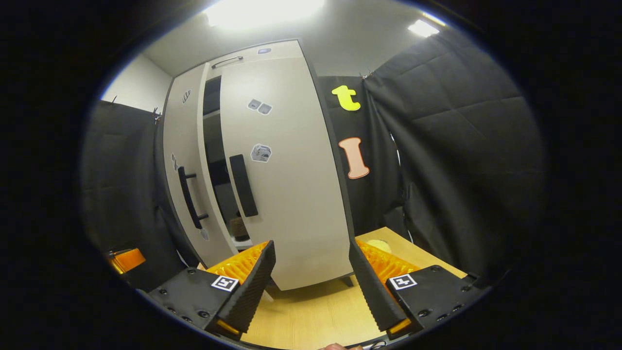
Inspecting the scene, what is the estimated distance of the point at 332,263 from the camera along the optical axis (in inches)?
14.94

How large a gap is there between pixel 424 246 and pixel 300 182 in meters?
0.971

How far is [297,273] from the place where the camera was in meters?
0.358

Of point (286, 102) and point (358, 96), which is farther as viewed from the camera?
point (358, 96)

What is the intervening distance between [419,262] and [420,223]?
1.436 ft

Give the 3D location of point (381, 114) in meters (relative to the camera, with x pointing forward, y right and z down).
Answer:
(0.999, 0.528, -0.546)

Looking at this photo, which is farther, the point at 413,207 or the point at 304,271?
the point at 413,207

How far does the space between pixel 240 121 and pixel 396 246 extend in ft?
2.823

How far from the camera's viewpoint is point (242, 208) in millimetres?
309

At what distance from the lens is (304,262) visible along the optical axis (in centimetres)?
36.1

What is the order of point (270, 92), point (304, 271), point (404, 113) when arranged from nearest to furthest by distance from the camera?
point (270, 92) → point (304, 271) → point (404, 113)

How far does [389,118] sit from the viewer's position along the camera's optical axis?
921mm

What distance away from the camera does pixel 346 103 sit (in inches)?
40.35

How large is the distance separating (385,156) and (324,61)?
1117 millimetres

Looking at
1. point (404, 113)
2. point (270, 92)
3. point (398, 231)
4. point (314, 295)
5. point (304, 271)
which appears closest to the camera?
point (270, 92)

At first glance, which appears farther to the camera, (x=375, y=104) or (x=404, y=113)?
(x=375, y=104)

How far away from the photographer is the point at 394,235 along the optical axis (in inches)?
29.54

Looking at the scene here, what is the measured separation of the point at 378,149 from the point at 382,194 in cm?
36.5

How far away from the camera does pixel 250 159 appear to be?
0.316 metres

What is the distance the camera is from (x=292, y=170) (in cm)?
34.1

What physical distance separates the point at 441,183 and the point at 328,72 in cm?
128.1

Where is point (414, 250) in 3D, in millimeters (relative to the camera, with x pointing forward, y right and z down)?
(537, 487, 383)

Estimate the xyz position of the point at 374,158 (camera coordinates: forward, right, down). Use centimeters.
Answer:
(104.8, 45.4, -16.6)
